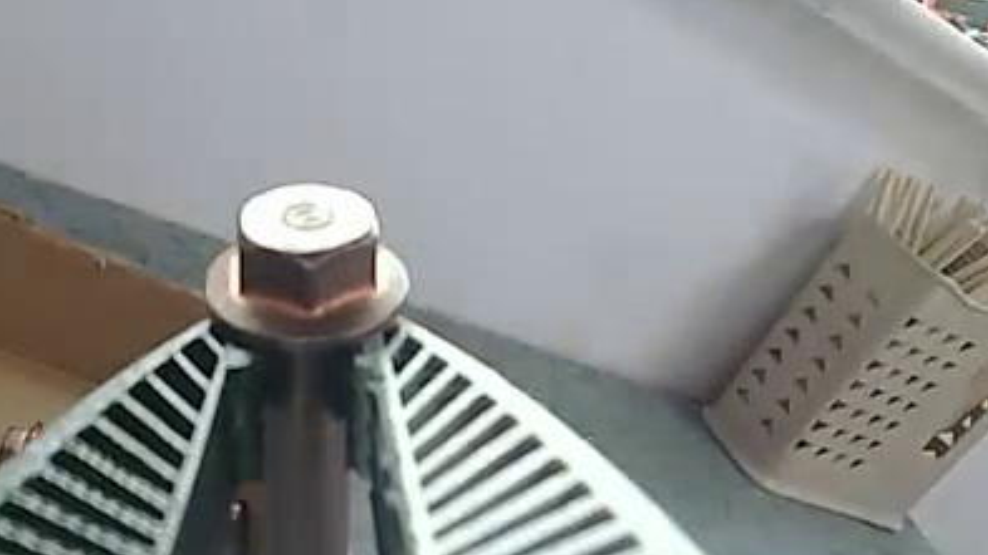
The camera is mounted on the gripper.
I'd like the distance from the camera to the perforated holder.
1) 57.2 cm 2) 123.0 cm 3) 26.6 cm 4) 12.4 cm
1

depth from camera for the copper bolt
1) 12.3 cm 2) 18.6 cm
1

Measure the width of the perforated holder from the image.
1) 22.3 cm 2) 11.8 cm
2

